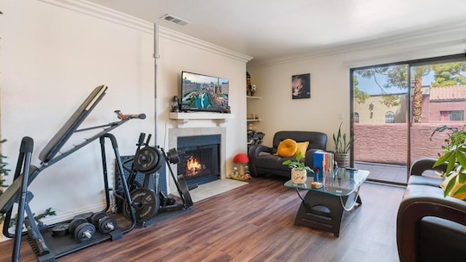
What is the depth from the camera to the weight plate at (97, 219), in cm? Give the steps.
Edge pixels: (91, 223), (105, 212)
Real size across the view ≈ 17.7 cm
Size in pixels = sqrt((105 - 91)^2 + (223 - 212)^2) = 18 px
Focal length ≈ 230 px
Distance from the camera = focal length * real size / size in pixels = 230 * 17.7 / 18 = 226.2 cm
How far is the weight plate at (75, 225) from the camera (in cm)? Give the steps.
Edge pixels: (69, 233), (85, 218)
Real size across the view ≈ 21.1 cm
Size in pixels = sqrt((85 - 69)^2 + (233 - 218)^2) = 22 px
Distance from the camera = focal length * real size / size in pixels = 230 * 21.1 / 22 = 220.6 cm
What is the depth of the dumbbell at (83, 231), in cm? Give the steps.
Edge pixels: (68, 230), (95, 230)
Real size across the view ≈ 25.7 cm
Size in pixels = 95 - 68 = 27 px
Distance from the camera = focal length * real size / size in pixels = 230 * 25.7 / 27 = 218.9 cm
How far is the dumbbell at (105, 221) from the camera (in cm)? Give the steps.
Edge pixels: (92, 222), (115, 222)
Real size across the view ≈ 23.1 cm
Size in pixels = 115 - 92 = 23 px
Distance from the camera = focal length * real size / size in pixels = 230 * 23.1 / 23 = 231.0 cm
